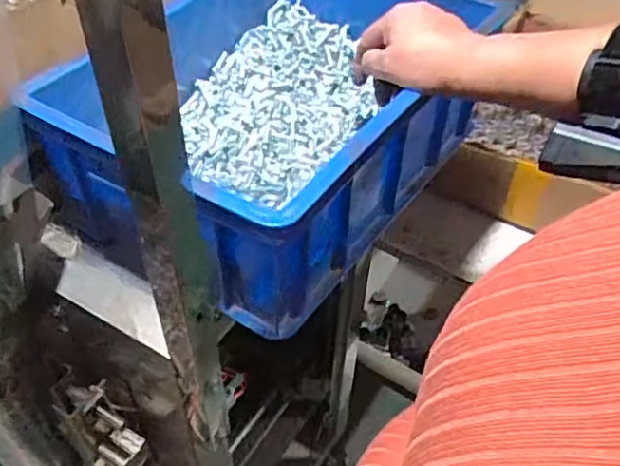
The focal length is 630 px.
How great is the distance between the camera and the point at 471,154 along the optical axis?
2.923ft

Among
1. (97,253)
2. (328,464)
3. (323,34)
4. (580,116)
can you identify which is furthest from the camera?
(328,464)

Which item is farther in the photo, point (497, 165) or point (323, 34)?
point (497, 165)

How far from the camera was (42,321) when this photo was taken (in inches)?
23.31

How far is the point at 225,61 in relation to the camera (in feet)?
2.44

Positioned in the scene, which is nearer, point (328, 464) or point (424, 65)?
point (424, 65)

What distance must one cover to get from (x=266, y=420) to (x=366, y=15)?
628 mm

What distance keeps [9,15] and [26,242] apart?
0.626 feet

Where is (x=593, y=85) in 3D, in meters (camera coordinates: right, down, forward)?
(0.193, -0.099, 0.462)

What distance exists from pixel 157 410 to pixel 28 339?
161mm

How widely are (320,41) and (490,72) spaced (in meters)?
0.30

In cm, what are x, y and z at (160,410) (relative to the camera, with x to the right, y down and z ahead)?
(-16.6, 19.7, 67.1)

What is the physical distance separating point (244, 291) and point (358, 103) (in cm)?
28.5

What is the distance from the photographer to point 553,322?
0.24m

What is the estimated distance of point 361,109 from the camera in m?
0.71

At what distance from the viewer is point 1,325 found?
516 mm

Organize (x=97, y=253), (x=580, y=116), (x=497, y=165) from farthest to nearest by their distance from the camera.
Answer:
(x=497, y=165)
(x=97, y=253)
(x=580, y=116)

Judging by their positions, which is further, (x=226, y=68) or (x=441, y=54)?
(x=226, y=68)

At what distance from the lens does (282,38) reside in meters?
0.78

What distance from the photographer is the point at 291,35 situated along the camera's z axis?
0.78 m

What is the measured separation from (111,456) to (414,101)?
47.6 centimetres

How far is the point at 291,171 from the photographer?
0.64 m

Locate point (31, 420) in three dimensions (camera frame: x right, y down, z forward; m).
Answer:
(-0.300, 0.202, 0.640)
